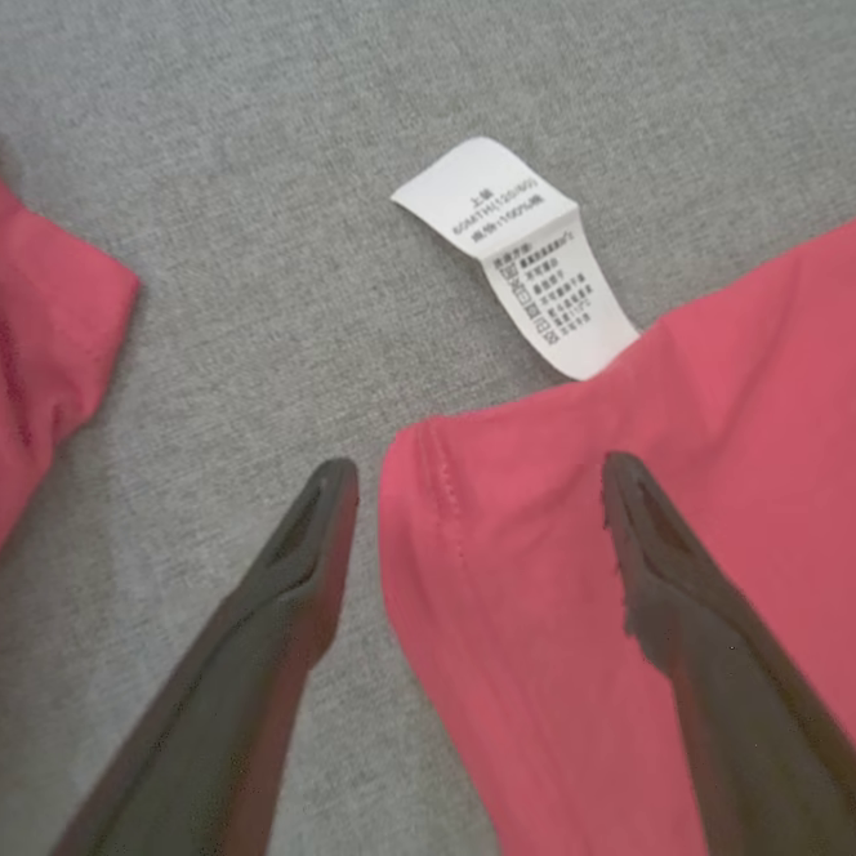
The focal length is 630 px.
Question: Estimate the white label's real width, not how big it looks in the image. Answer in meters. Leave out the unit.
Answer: 0.024

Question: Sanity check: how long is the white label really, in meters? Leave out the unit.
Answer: 0.059

